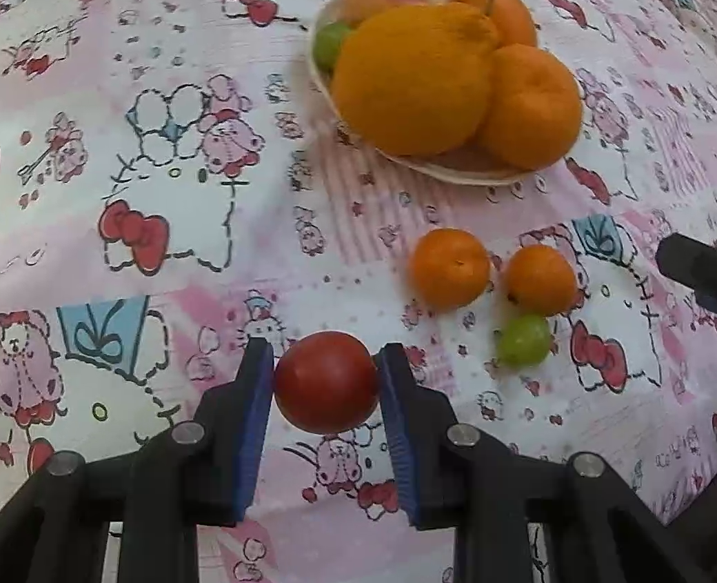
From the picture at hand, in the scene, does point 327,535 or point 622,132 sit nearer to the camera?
point 327,535

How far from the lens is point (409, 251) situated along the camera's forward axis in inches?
9.87

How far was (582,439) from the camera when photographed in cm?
23.3

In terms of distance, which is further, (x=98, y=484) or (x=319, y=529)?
(x=319, y=529)

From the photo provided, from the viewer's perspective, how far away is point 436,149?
0.221m

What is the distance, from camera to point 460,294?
22.4 cm

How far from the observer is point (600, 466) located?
6.9cm

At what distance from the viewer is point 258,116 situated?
0.803ft

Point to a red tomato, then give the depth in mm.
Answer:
[325, 382], 121 mm

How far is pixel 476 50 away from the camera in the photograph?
18.7 centimetres

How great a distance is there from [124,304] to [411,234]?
0.167m

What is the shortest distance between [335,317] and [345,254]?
3.7cm

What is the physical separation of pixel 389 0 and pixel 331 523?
0.987 feet

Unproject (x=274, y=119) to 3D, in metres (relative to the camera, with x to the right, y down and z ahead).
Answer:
(-0.052, -0.108, 0.247)

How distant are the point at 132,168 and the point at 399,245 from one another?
16.9 cm

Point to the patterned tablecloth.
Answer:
(155, 150)

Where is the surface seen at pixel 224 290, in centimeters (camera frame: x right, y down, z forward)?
(-6.7, 0.0, 20.7)

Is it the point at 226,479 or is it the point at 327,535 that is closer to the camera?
the point at 226,479

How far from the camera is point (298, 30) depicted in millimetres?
272
